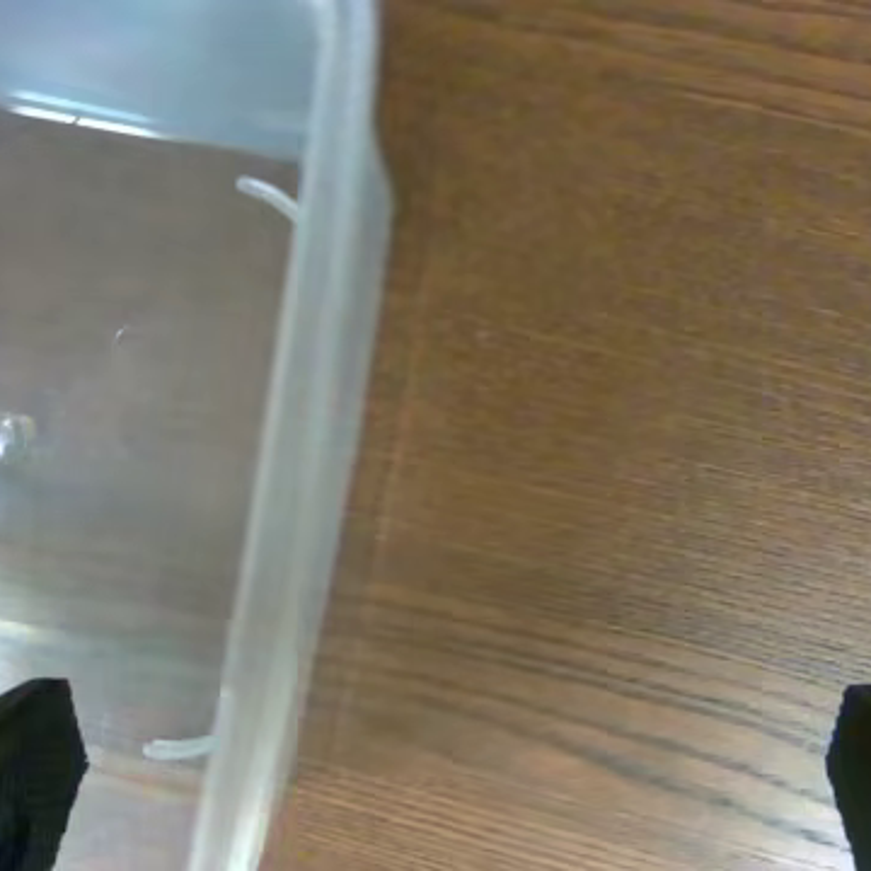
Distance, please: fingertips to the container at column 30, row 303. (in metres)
0.160
